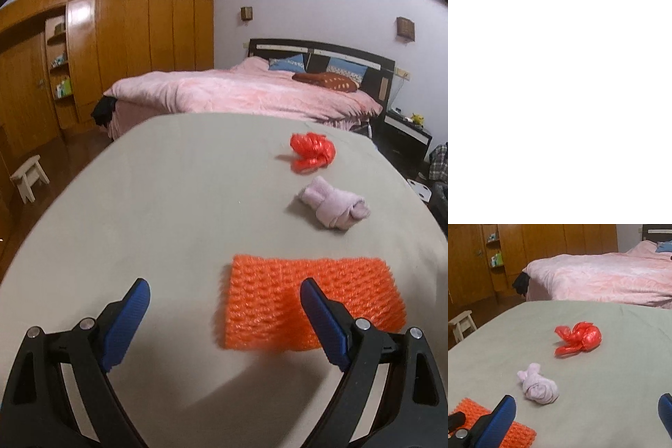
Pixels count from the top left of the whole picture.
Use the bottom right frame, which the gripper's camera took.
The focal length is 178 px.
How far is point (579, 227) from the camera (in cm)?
287.2
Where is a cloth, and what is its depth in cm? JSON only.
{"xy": [540, 389], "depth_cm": 20.3}
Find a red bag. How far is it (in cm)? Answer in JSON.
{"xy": [581, 338], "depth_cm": 30.4}
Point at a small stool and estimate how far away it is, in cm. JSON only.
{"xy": [464, 324], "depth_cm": 159.9}
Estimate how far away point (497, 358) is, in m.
0.327
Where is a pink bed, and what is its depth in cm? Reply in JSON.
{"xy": [630, 278], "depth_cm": 77.4}
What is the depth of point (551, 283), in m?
0.811
